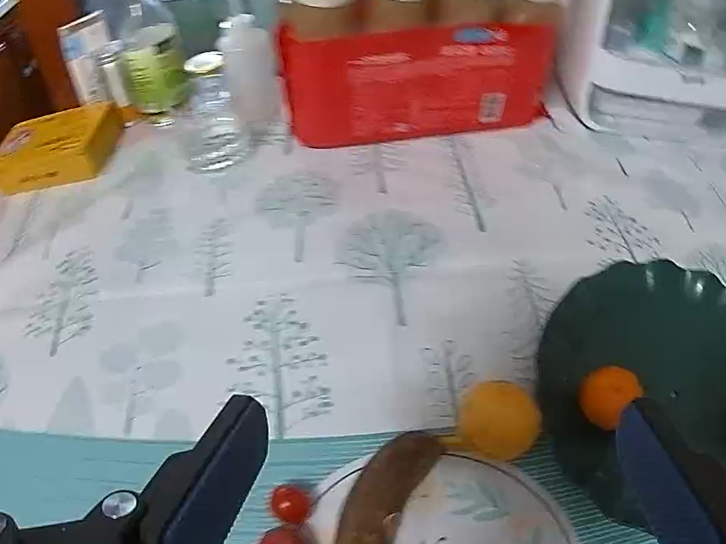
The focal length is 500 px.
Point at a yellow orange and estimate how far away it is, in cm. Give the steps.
Location: (499, 419)
Opposite edges: (458, 411), (540, 429)
Size in the image = √((540 − 458)² + (429 − 411)²) = 84 px
Actual size ≈ 5.4 cm
Depth = focal length × actual size / size in the image = 500 × 5.4 / 84 = 32.1 cm
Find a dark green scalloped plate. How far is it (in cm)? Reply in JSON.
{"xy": [685, 337], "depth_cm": 38.8}
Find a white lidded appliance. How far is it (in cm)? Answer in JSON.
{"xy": [677, 19], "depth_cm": 45.9}
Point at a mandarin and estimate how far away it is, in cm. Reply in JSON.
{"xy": [609, 394], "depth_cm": 32.3}
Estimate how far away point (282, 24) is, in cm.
40.9
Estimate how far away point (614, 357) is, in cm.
37.5
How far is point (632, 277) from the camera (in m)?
0.409
